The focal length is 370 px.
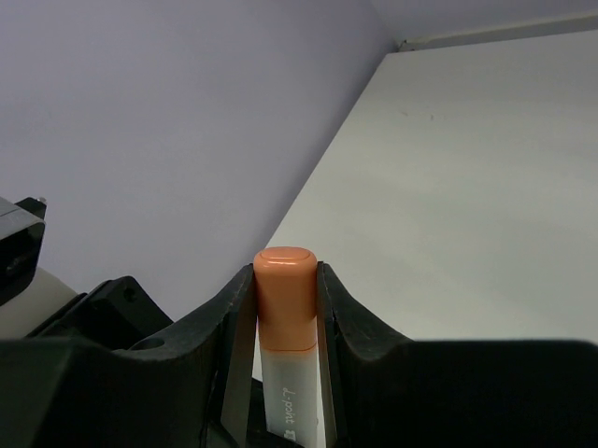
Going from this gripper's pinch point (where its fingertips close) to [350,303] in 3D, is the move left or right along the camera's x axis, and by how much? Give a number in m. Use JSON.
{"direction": "right", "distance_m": 0.019}

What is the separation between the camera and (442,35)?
0.618 meters

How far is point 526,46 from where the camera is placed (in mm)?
476

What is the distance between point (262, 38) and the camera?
1.837 feet

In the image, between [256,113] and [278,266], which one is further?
[256,113]

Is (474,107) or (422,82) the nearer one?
(474,107)

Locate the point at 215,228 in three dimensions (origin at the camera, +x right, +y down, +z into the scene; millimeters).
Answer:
(-143, 3, 618)

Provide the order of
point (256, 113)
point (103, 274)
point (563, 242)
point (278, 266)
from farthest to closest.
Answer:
1. point (256, 113)
2. point (103, 274)
3. point (563, 242)
4. point (278, 266)

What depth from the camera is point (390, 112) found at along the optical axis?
593mm

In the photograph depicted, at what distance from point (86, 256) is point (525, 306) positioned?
55.0 cm

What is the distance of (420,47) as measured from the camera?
0.637 m

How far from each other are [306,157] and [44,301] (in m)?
0.544

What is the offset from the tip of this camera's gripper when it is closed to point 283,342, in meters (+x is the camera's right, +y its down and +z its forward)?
(-0.002, 0.026, -0.004)

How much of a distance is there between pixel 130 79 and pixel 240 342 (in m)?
0.496

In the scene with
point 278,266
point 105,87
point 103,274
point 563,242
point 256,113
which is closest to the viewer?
point 278,266

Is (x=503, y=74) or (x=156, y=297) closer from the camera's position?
(x=503, y=74)

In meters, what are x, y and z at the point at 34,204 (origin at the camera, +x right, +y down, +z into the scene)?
(-0.116, -0.009, 0.158)

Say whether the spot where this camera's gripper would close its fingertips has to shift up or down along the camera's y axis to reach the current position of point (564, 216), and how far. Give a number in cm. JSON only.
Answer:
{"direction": "up", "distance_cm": 2.9}

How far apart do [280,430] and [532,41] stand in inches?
21.61

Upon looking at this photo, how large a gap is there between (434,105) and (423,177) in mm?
126

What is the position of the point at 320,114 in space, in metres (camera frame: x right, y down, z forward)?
(0.036, -0.199, 0.655)

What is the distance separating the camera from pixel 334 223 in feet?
1.831

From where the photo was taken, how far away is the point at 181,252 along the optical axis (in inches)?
23.65

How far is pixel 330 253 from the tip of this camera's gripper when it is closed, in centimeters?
39.0

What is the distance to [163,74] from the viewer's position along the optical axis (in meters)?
0.505

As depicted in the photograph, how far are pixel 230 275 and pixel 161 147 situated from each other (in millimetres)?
252

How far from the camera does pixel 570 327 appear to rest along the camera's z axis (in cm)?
30.9
